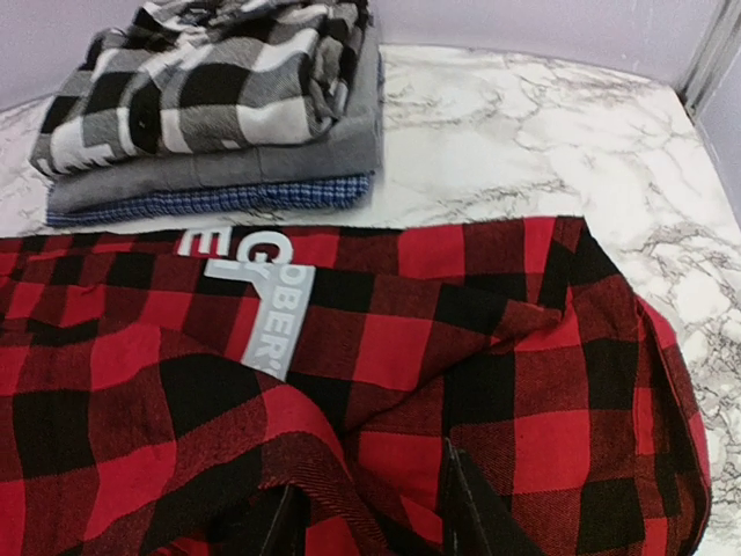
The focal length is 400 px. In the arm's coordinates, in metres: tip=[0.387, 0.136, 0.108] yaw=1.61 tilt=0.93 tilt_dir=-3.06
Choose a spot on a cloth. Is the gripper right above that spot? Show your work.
Cloth: pixel (142, 97)
Spot straight below the gripper: (376, 472)
Error right in the picture ≈ -0.131 m
Error up in the picture ≈ 0.190 m
Picture right, in the arm's axes = (cos(yaw), sin(yaw)) = (cos(1.61), sin(1.61)) = (-0.039, 0.999)
Picture up, in the arm's axes = (-sin(yaw), cos(yaw)) = (-0.999, -0.039)
Move = error right × picture right + error up × picture up = -0.131 × (-0.039, 0.999) + 0.190 × (-0.999, -0.039) = (-0.185, -0.138) m
New position = tip + move = (0.387, 0.136) + (-0.185, -0.138) = (0.202, -0.002) m
Distance to move = √((-0.185)² + (-0.138)²) = 0.231 m
Lined up (within 0.02 m)? 0.231 ≥ 0.02, so no
